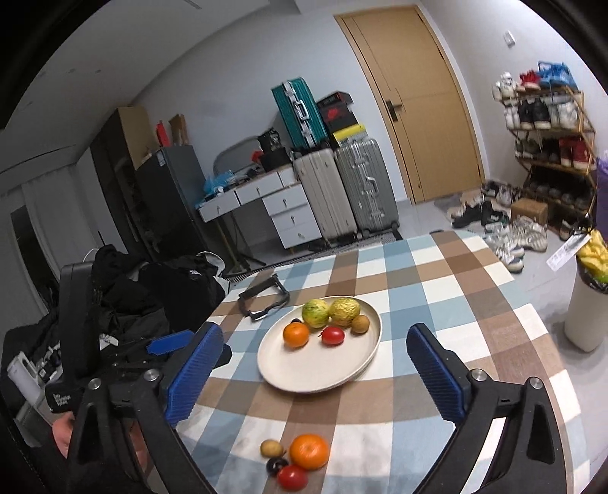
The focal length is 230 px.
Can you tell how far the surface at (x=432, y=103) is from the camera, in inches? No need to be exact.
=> ~83 inches
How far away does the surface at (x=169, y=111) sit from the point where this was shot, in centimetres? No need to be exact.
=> ~233 centimetres
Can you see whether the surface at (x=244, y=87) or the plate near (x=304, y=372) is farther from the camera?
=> the surface at (x=244, y=87)
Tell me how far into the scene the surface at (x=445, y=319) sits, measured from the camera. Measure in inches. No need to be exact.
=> ~14 inches
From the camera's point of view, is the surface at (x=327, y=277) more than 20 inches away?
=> yes
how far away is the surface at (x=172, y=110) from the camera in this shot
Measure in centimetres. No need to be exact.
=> ~233 centimetres
